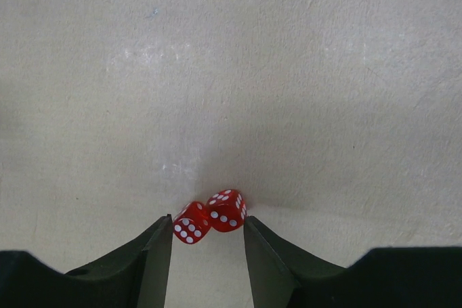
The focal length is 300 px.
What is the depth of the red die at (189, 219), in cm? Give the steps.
True size: about 1.8 cm
Opposite edges: (181, 211), (204, 234)
Size in pixels = sqrt((204 - 181)^2 + (234 - 211)^2) = 33 px
Distance = focal length * true size / size in pixels = 300 * 1.8 / 33 = 16.4 cm
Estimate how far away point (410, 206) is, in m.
0.148
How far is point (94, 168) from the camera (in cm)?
18.6
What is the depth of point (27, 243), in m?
0.223
